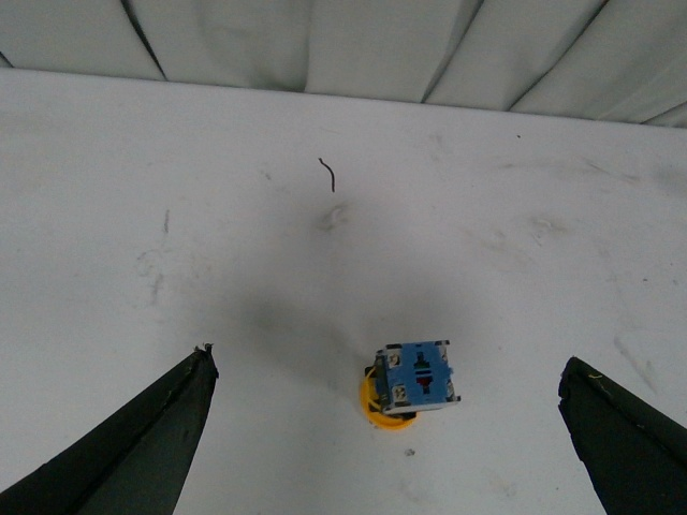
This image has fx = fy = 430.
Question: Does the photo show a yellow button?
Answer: yep

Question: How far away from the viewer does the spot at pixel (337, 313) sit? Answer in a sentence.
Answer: From the look of it, the spot at pixel (337, 313) is 289mm from the camera.

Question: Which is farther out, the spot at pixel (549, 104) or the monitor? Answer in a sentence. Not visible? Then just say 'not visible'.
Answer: not visible

